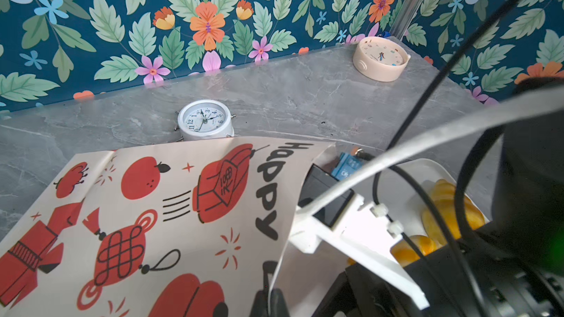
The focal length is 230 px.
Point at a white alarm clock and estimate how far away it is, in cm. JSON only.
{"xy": [204, 118], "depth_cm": 36.8}
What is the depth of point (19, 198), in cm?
30.7
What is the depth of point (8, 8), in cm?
31.9
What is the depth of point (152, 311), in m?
0.130
